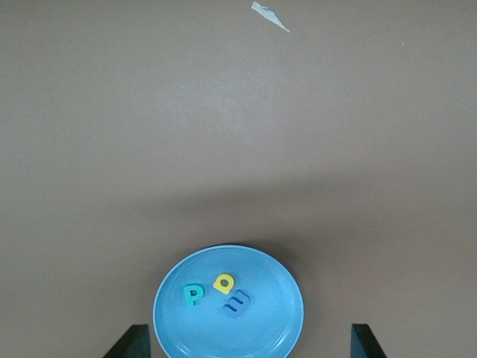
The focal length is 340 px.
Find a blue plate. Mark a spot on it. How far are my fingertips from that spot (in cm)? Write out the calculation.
Where the fingertips would meet: pixel (251, 331), depth ≈ 16.4 cm
Blue plate: pixel (231, 337), depth ≈ 47.5 cm
Forward = object depth - fingertip depth = 47.5 - 16.4 = 31.1 cm
Right of the fingertips ≈ -4.7 cm
Down from the fingertips ≈ 12.6 cm
Total distance = √(forward² + right² + down²) = √(31.1² + (-4.7)² + 12.6²) = 33.9 cm
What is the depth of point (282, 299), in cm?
46.9
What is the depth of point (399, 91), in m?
0.437
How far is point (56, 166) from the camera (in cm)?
42.0
